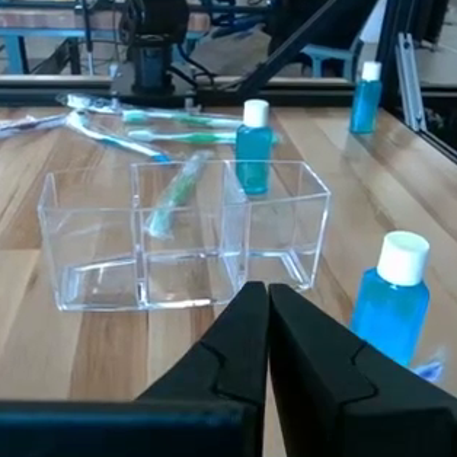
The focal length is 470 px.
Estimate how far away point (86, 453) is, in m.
0.035
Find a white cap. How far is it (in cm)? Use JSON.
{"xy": [403, 252], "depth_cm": 24.4}
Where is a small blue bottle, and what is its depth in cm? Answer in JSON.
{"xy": [368, 89], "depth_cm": 71.3}
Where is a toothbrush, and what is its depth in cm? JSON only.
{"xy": [77, 118], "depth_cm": 69.1}
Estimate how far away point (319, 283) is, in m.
0.405
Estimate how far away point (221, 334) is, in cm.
7.8
